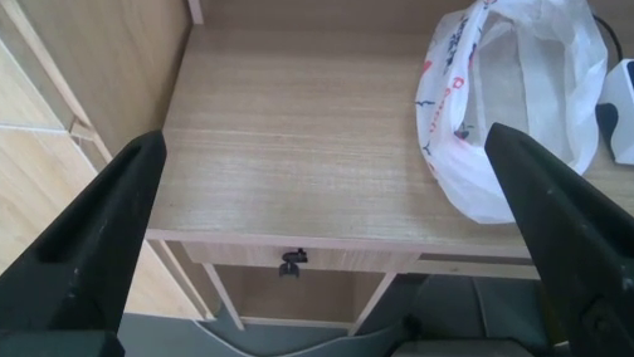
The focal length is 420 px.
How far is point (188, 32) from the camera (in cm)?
60.0
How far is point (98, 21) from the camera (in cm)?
37.4
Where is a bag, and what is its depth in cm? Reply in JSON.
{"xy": [516, 60], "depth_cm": 55.5}
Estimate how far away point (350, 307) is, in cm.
95.4
